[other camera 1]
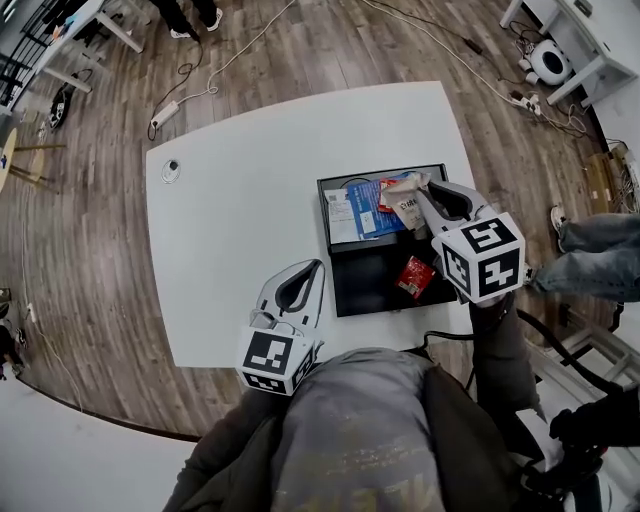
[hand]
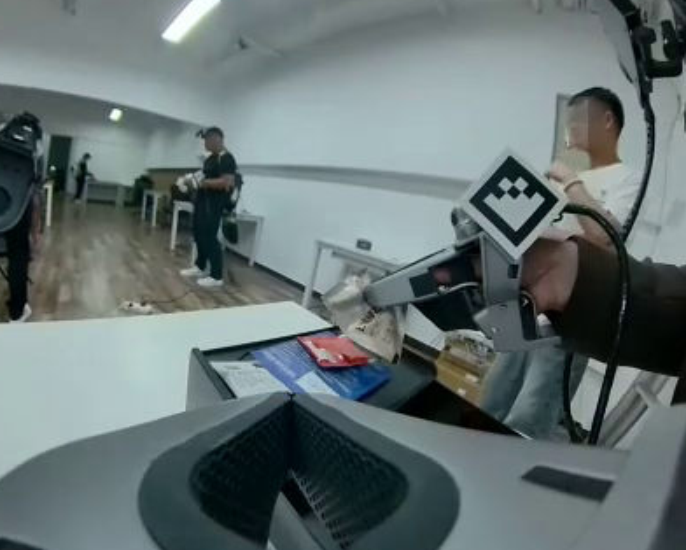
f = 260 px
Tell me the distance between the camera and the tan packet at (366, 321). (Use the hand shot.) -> 0.27 metres.
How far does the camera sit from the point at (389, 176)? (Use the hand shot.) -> 2.35 metres.
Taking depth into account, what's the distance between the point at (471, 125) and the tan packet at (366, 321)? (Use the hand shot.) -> 2.25 metres.
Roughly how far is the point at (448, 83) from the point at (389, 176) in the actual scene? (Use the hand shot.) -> 0.95 metres.
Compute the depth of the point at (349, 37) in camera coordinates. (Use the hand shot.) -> 2.35 metres.
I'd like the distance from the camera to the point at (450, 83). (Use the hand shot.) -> 1.91 metres.
